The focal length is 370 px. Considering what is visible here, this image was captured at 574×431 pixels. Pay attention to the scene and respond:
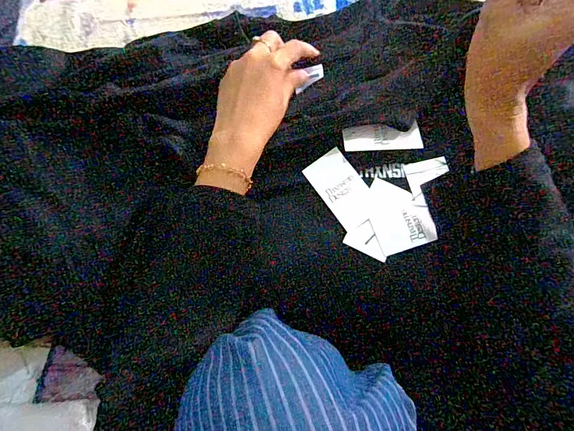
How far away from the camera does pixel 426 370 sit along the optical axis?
1.146ft

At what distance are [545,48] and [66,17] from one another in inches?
21.12

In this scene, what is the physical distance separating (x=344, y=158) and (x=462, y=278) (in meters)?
0.167

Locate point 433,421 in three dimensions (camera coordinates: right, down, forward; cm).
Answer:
(13.4, 18.8, 33.4)

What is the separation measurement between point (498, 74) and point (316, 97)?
0.185 m

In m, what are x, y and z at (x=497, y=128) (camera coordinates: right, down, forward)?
(0.166, -0.068, 0.289)

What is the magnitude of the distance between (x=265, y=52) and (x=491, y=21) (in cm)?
18.6

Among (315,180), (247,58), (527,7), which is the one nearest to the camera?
(527,7)

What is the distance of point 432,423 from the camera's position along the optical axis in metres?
0.334

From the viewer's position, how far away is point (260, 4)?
48.1 centimetres

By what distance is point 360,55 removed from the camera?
41.3 centimetres

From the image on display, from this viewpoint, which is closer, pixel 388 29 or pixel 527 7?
pixel 527 7

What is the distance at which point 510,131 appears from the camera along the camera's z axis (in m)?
0.285

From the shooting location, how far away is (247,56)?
0.340m

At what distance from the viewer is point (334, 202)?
37.5 centimetres

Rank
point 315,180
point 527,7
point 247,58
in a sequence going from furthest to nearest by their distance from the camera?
point 315,180
point 247,58
point 527,7

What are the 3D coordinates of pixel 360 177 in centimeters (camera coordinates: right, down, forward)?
(7.6, -4.0, 38.0)

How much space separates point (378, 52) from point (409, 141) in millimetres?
115

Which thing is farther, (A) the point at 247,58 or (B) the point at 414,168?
(B) the point at 414,168

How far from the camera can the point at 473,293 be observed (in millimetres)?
354

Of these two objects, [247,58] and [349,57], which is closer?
[247,58]

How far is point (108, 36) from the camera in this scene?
18.41 inches

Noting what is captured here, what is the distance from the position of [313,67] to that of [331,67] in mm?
23
